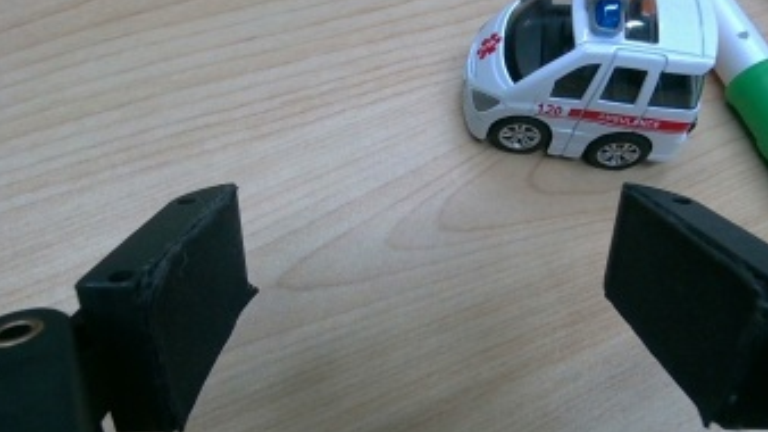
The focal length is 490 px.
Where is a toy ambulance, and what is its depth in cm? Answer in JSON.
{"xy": [594, 55], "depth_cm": 11.8}
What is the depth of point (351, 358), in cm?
12.3
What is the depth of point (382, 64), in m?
0.162
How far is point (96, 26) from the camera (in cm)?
16.7
